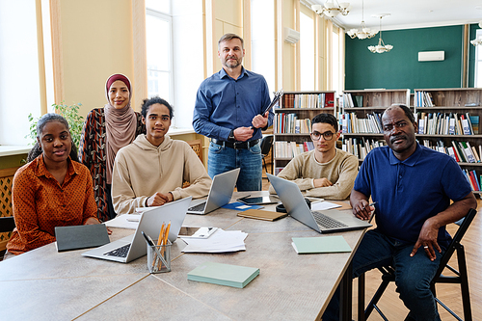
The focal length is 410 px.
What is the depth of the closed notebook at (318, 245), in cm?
160.5
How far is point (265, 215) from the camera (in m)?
2.098
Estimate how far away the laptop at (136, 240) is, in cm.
146.9
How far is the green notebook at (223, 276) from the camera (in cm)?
128.8
